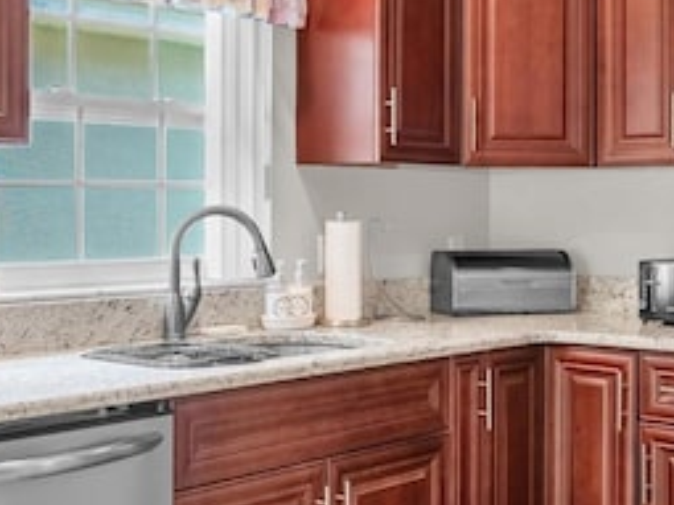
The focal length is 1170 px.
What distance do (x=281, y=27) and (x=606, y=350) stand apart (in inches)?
54.1

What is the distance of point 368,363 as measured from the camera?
2833mm

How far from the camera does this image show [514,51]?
371 cm

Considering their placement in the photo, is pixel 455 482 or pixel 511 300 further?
pixel 511 300

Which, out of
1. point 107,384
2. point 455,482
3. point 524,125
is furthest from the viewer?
point 524,125

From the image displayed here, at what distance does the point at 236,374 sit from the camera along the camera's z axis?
2502 mm

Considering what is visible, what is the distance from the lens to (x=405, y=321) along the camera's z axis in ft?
12.3

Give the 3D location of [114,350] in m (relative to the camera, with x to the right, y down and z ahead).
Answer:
(-0.56, 0.25, 2.95)

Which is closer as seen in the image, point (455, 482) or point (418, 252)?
point (455, 482)

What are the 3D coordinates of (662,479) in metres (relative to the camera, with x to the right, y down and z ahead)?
(0.88, 0.62, 3.19)

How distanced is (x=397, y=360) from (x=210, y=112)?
3.34ft

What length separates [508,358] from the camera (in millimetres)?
3302

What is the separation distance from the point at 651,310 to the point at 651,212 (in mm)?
493

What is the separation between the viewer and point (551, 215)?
4.19 metres

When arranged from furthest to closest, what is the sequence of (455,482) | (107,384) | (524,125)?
(524,125) > (455,482) > (107,384)

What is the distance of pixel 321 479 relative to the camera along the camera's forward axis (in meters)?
2.77

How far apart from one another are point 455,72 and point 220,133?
791mm

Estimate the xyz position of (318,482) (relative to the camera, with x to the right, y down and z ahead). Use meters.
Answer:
(-0.04, 0.54, 2.76)

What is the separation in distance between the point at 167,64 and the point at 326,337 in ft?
2.97

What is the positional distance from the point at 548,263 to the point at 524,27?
78cm

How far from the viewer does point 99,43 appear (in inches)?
125

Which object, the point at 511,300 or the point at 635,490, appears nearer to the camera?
the point at 635,490

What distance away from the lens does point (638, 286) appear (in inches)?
150
